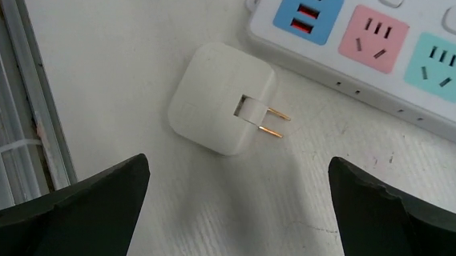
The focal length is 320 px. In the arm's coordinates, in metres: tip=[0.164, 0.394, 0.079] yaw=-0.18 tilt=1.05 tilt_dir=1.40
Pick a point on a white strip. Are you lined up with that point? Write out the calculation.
White strip: at (27, 142)
Going straight down, the gripper lands at: (242, 168)
Gap right in the picture ≈ -0.147 m
Gap up in the picture ≈ 0.016 m
Picture right, in the arm's axes = (cos(yaw), sin(yaw)) = (cos(-0.18), sin(-0.18)) = (0.984, -0.179)
Picture up, in the arm's axes = (-sin(yaw), cos(yaw)) = (0.179, 0.984)
Move = gap right * picture right + gap up * picture up = -0.147 * (0.984, -0.179) + 0.016 * (0.179, 0.984) = (-0.142, 0.042) m
New position = tip + move = (0.164, 0.394) + (-0.142, 0.042) = (0.022, 0.436) m
Distance to move = sqrt((-0.142)^2 + 0.042^2) = 0.148 m
Lined up (within 0.02 m)? 0.148 >= 0.02, so no
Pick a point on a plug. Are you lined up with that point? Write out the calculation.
Plug: at (219, 107)
Going straight down, the gripper lands at: (242, 168)
Gap right in the picture ≈ -0.014 m
Gap up in the picture ≈ 0.038 m
Picture right, in the arm's axes = (cos(yaw), sin(yaw)) = (cos(-0.18), sin(-0.18)) = (0.984, -0.179)
Picture up, in the arm's axes = (-sin(yaw), cos(yaw)) = (0.179, 0.984)
Move = gap right * picture right + gap up * picture up = -0.014 * (0.984, -0.179) + 0.038 * (0.179, 0.984) = (-0.007, 0.040) m
New position = tip + move = (0.164, 0.394) + (-0.007, 0.040) = (0.157, 0.434) m
Distance to move = sqrt((-0.007)^2 + 0.040^2) = 0.041 m
Lined up (within 0.02 m)? 0.041 >= 0.02, so no
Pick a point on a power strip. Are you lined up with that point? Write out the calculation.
Power strip: at (387, 38)
Going straight down, the gripper lands at: (242, 168)
Gap right in the picture ≈ 0.086 m
Gap up in the picture ≈ 0.077 m
Picture right, in the arm's axes = (cos(yaw), sin(yaw)) = (cos(-0.18), sin(-0.18)) = (0.984, -0.179)
Picture up, in the arm's axes = (-sin(yaw), cos(yaw)) = (0.179, 0.984)
Move = gap right * picture right + gap up * picture up = 0.086 * (0.984, -0.179) + 0.077 * (0.179, 0.984) = (0.098, 0.060) m
New position = tip + move = (0.164, 0.394) + (0.098, 0.060) = (0.262, 0.454) m
Distance to move = sqrt(0.098^2 + 0.060^2) = 0.115 m
Lined up (within 0.02 m)? 0.115 >= 0.02, so no
